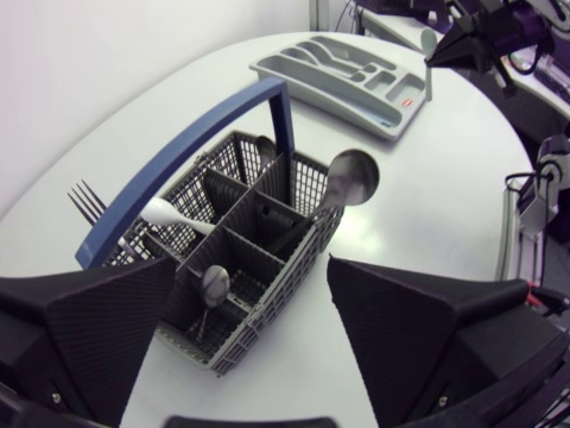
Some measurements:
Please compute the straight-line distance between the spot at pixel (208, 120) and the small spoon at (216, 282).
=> 4.9 in or so.
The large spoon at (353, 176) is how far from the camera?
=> The camera is 7.6 in from the large spoon at (353, 176).
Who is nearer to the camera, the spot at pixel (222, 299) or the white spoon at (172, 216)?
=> The spot at pixel (222, 299) is nearer the lens.
